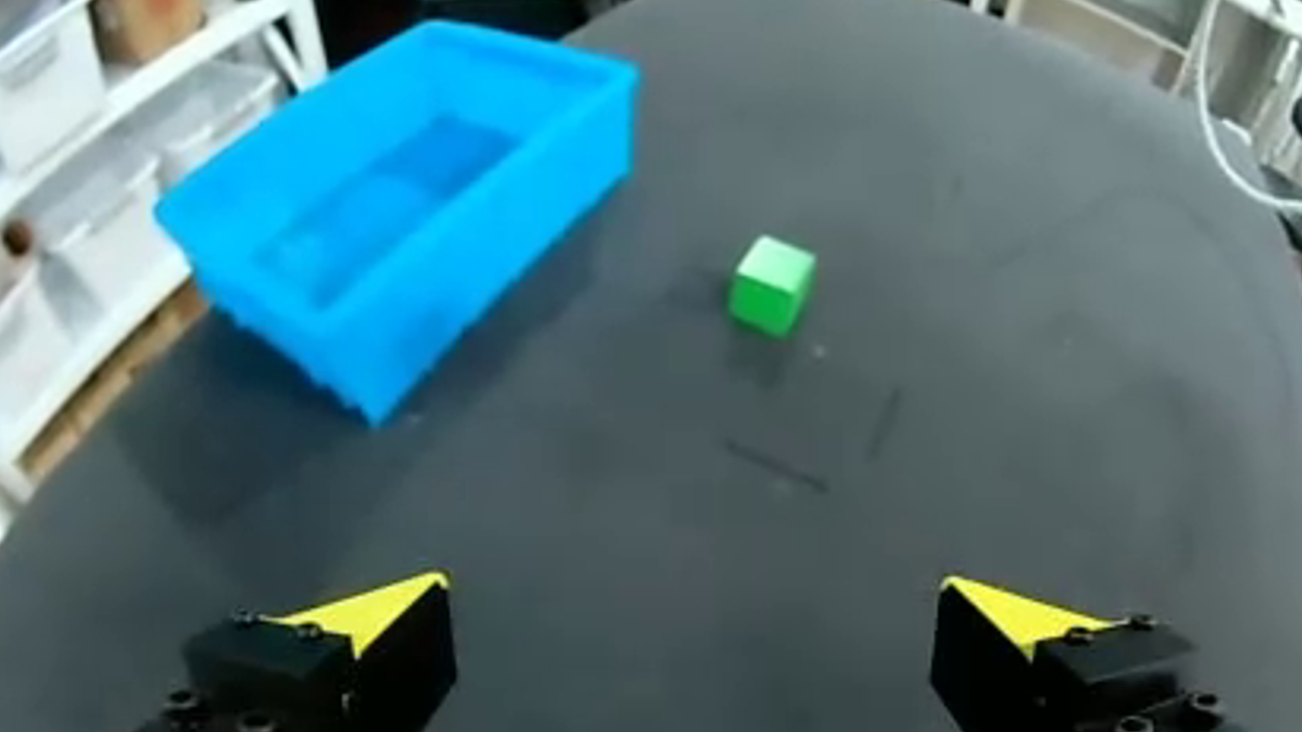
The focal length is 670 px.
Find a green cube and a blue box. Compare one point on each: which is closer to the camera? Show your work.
Green cube: at (774, 277), depth: about 30.5 cm
Blue box: at (372, 217), depth: about 35.5 cm
Comparison: 30.5 < 35.5
Closer to the camera: green cube
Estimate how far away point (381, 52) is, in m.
0.36
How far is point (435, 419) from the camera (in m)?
0.27
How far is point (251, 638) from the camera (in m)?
0.07
